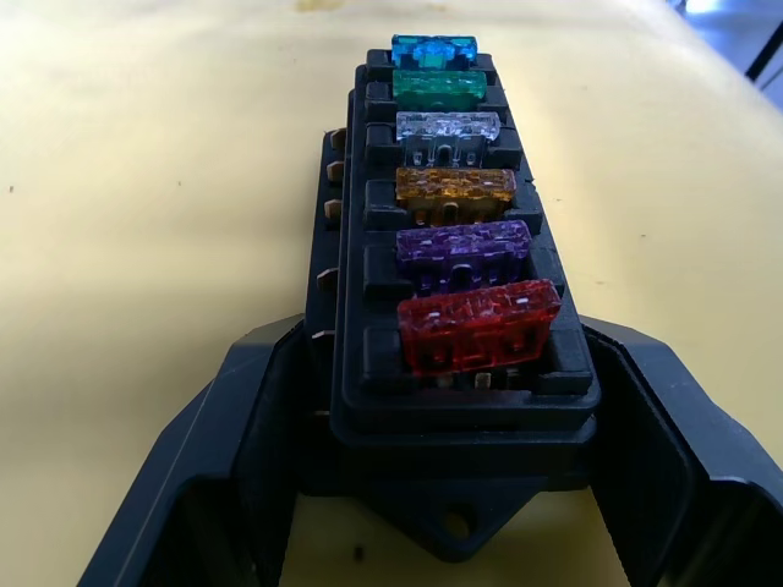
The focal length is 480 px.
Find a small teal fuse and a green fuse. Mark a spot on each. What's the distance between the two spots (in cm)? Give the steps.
Small teal fuse: at (414, 51), depth: about 11.8 cm
Green fuse: at (420, 91), depth: about 10.9 cm
Difference in the image plane: about 1.4 cm
Depth difference = 11.8 - 10.9 = 0.9 cm
Total distance = sqrt(difference in the image plane^2 + depth difference^2) = sqrt(1.4^2 + 0.9^2) = 1.7 cm
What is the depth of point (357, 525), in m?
0.077
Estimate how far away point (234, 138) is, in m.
0.137
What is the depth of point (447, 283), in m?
0.078
